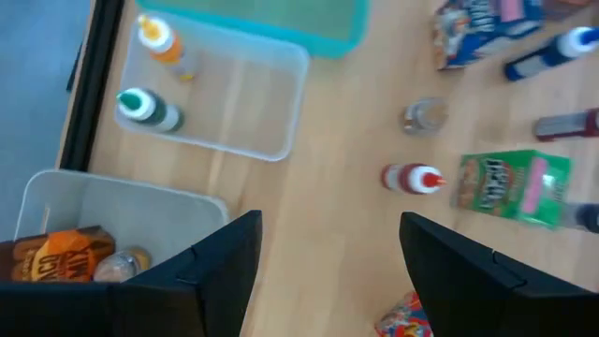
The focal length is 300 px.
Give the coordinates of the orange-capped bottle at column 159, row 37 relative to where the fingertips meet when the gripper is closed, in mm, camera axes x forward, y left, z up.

(170, 143, 143)

